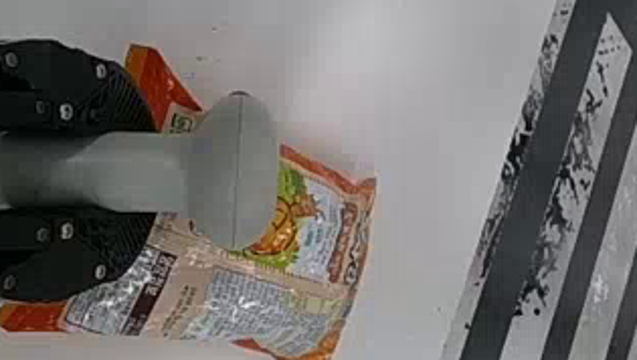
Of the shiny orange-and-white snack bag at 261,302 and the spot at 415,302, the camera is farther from the spot at 415,302.
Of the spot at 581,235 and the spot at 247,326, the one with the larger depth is the spot at 581,235.
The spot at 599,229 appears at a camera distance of 261.5 centimeters.
